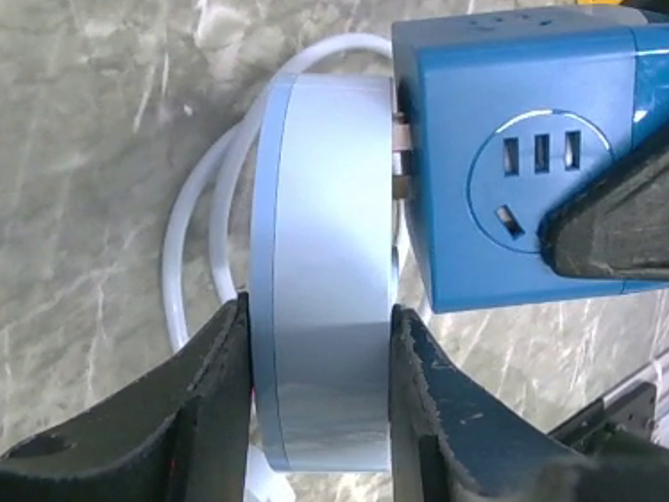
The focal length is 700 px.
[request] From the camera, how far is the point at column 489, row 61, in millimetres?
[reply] 134 millimetres.
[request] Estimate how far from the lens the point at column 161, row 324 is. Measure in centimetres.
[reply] 27.4 centimetres.
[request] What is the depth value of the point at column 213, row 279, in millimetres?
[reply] 285 millimetres.
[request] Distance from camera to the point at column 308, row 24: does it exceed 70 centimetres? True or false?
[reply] False.
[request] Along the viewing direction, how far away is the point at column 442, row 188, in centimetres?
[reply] 14.4 centimetres.
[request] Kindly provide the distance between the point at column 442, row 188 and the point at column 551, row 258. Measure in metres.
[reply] 0.027 metres.
